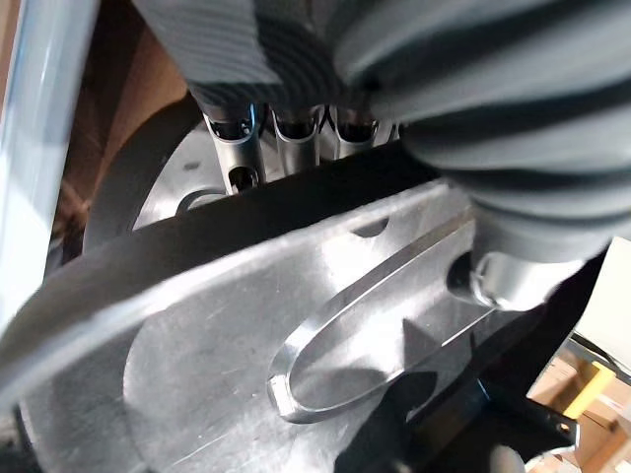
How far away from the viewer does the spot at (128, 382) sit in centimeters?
6.0 cm
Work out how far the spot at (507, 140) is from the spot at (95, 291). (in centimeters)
7.0 cm
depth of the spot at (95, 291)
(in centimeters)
5.0 cm
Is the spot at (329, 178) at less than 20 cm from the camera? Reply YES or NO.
YES
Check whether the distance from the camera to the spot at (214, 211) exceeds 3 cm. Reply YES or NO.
YES
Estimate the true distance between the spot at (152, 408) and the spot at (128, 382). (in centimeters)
1.2 cm
